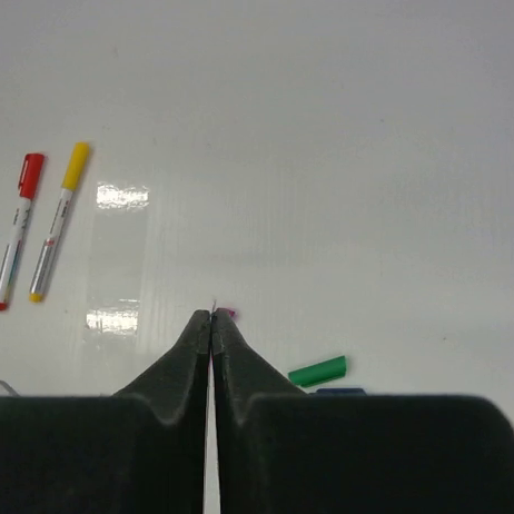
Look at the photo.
If the gripper's shell got scuffed by the red-capped pen seen at (x=30, y=175), which side, left or right in the camera's view, would the scuff most likely be on?
left
In a left-right flipped copy of this image, is the gripper to the left or right of the yellow-capped pen seen at (x=79, y=156)?
left
Turned upside down by a half turn, would the image show the red-capped pen seen at (x=30, y=175) in its right half?
yes
If the picture stays fixed, which way must the frame move to put the yellow-capped pen seen at (x=79, y=156) in the centre, right or left?
left
